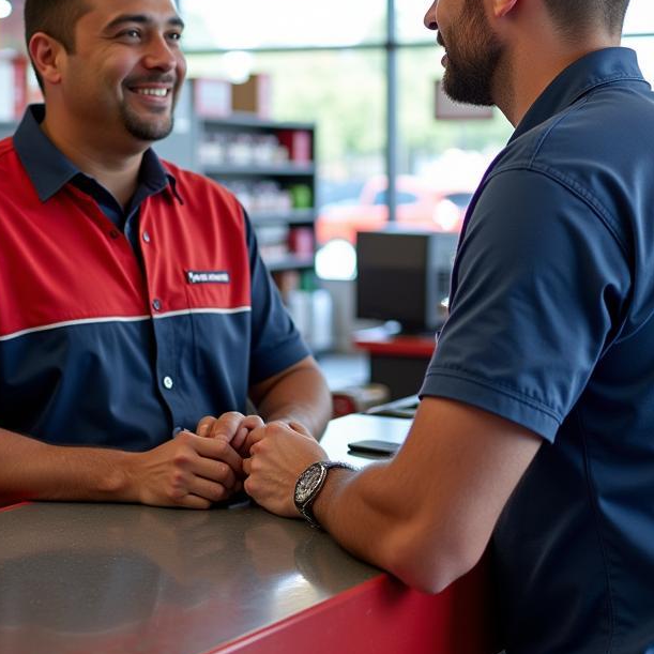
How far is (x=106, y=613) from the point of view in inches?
52.4

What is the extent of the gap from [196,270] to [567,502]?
113 cm

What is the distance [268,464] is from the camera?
5.71ft

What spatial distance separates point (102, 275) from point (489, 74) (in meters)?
0.91

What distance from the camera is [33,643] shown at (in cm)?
124

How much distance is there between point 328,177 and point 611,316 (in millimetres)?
11790

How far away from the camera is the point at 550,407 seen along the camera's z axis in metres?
1.28

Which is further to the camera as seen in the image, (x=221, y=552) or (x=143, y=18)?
(x=143, y=18)

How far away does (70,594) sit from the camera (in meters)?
1.39

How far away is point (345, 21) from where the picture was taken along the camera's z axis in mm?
12227

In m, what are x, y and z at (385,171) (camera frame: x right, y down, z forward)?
(0.55, -1.44, 12.47)

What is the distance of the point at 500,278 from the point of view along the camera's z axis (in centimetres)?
129

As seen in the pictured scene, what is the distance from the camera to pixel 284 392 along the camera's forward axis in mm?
2532

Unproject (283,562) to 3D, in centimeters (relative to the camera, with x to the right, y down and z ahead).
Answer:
(-5, 26, 151)

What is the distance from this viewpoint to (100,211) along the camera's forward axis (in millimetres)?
2300

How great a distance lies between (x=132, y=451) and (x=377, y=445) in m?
0.39

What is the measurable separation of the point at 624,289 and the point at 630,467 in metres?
0.19

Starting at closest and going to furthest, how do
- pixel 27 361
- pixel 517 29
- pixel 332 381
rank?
pixel 517 29, pixel 27 361, pixel 332 381

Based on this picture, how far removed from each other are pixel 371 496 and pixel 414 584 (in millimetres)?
103

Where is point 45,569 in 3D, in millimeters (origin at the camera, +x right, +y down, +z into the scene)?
(-304, 262, 1488)

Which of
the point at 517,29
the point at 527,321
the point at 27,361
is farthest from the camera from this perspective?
the point at 27,361

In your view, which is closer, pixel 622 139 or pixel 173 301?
pixel 622 139

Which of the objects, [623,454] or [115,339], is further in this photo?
[115,339]
